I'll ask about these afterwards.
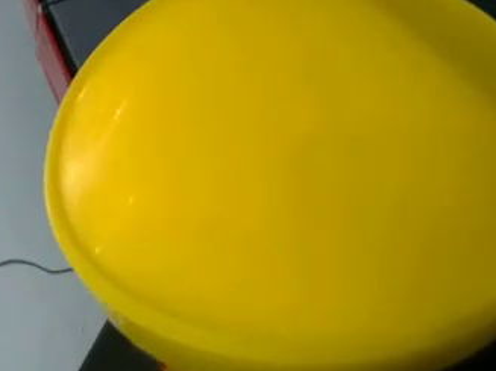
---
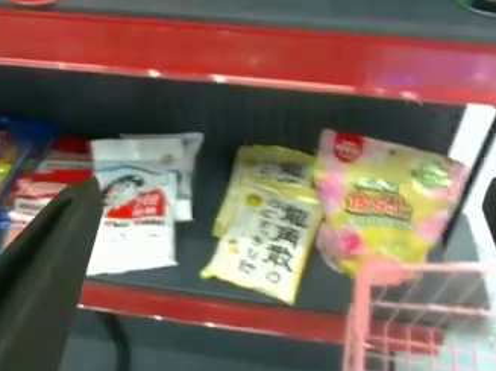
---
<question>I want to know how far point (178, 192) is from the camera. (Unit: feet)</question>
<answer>about 2.5 feet</answer>
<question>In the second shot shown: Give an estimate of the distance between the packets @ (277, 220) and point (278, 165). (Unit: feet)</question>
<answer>about 0.4 feet</answer>
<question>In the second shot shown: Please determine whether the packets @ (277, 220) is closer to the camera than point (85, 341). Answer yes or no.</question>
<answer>yes</answer>
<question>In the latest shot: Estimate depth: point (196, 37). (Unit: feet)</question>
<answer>about 1.2 feet</answer>
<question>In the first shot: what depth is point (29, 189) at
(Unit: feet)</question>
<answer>about 5.0 feet</answer>
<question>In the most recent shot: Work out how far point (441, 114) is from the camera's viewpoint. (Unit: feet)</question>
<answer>about 2.5 feet</answer>
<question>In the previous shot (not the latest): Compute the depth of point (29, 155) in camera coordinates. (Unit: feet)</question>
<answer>about 5.2 feet</answer>
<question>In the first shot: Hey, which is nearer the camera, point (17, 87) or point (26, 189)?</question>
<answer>point (26, 189)</answer>
